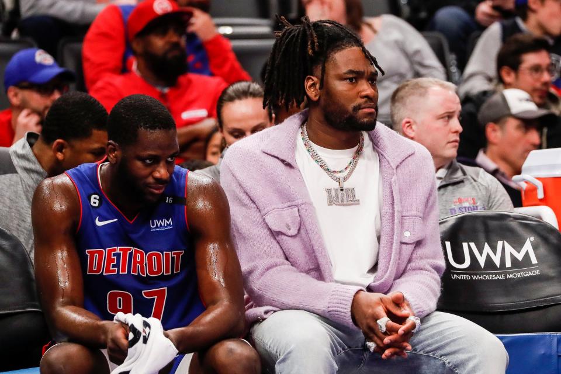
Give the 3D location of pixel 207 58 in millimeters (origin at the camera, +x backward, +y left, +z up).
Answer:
(-10758, 498, 882)

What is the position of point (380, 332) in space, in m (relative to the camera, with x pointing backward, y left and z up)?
(-5.02, -0.32, -0.47)

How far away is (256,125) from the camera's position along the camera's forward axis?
7934mm

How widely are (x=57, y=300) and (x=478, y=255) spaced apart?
2.02m

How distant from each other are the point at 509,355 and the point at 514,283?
1.12ft

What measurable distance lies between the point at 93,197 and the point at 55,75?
3.82 m

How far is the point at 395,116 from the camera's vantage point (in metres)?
8.25

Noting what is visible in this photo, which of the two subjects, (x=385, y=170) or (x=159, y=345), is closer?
(x=159, y=345)

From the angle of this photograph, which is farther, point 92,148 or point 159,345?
point 92,148

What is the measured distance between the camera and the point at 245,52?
1134 cm

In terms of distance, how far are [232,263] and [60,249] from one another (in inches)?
22.9

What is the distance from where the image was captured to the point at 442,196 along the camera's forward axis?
7.63 m

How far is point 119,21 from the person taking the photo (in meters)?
9.91

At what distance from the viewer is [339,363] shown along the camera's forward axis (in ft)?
17.6

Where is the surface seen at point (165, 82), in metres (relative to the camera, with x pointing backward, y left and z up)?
(-9.81, 0.72, 0.65)

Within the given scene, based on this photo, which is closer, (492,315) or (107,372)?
(107,372)

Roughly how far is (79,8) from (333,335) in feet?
19.0

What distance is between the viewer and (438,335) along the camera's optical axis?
5309 millimetres

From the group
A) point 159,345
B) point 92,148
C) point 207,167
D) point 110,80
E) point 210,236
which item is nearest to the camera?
point 159,345

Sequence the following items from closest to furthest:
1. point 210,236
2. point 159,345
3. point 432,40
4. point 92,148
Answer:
1. point 159,345
2. point 210,236
3. point 92,148
4. point 432,40

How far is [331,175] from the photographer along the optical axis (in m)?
5.89

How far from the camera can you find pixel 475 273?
20.5 feet

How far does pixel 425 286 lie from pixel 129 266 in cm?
106
